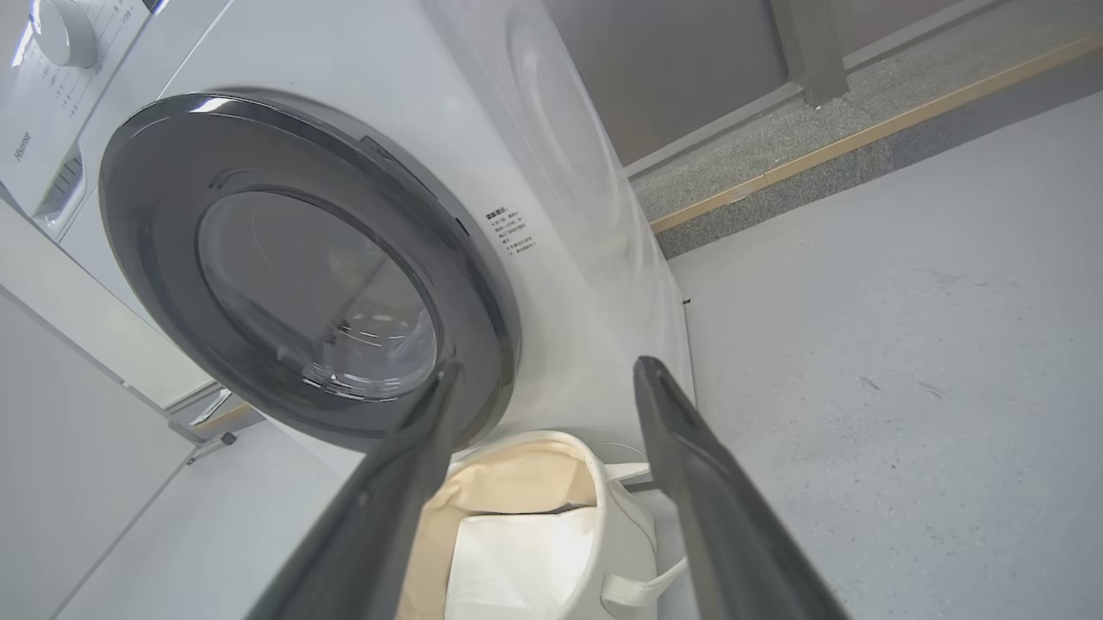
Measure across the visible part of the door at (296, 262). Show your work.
Actual size ~ 46.7 cm
Endpoints: (130, 117), (488, 430)
Size in the image = sqrt((488 - 130)**2 + (430 - 117)**2) = 476 px
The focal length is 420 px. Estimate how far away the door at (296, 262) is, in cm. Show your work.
Distance from the camera = focal length * actual size / size in the image = 420 * 46.7 / 476 = 41.2 cm
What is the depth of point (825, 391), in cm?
61.4
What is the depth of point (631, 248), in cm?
63.2
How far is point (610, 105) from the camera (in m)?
1.16
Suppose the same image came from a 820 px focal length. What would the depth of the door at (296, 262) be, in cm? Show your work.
Distance from the camera = focal length * actual size / size in the image = 820 * 46.7 / 476 = 80.4 cm
